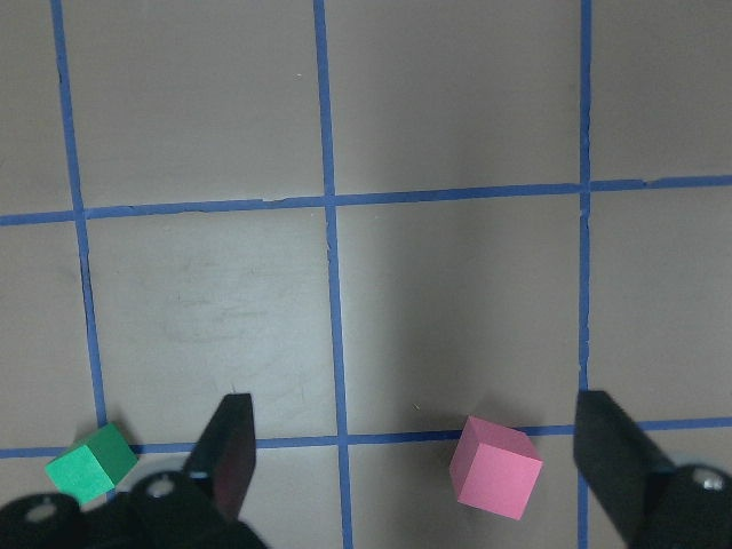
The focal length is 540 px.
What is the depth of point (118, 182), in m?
0.499
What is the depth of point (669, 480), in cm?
10.3
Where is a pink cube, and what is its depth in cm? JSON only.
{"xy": [496, 462], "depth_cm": 46.8}
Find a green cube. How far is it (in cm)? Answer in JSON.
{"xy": [95, 463], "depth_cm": 49.2}
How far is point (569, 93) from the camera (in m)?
0.488
